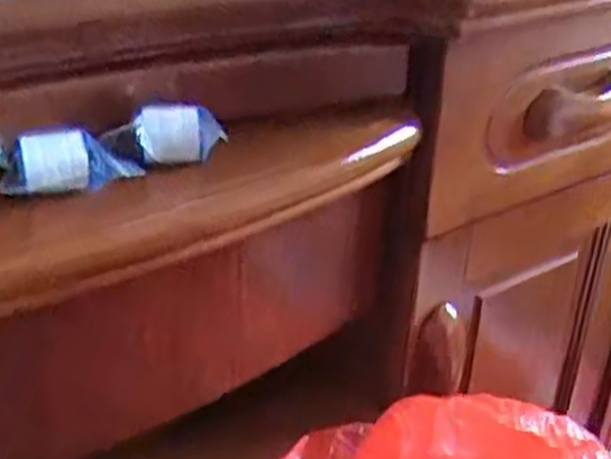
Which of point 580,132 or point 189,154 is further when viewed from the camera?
point 580,132

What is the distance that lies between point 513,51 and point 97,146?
28.5 centimetres

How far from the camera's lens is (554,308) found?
920 millimetres

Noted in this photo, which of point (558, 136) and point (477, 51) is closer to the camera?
point (477, 51)

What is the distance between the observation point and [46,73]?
44.6 centimetres

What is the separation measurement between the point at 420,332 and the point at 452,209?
0.105 meters

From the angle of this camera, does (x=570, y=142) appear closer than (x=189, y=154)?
No

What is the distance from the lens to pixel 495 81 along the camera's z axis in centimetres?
57.4

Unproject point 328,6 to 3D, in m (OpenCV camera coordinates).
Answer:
(0.014, -0.130, 0.497)

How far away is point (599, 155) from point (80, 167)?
1.453 feet

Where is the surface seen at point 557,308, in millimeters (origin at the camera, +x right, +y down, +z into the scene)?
(277, 87, 922)

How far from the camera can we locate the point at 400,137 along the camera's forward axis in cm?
55.2

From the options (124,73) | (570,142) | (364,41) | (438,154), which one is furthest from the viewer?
(570,142)

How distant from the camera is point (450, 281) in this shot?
677 mm

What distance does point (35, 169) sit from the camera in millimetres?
437

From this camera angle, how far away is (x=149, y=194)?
1.553ft

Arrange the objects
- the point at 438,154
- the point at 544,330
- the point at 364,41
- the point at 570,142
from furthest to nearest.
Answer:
the point at 544,330 → the point at 570,142 → the point at 438,154 → the point at 364,41

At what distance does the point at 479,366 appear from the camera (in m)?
0.979

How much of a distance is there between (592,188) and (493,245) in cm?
11.0

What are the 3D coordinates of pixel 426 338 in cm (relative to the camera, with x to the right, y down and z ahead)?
(9.6, 8.6, 67.1)

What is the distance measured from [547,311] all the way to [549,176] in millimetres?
295

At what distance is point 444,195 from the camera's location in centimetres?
61.6

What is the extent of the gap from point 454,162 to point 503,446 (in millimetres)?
216
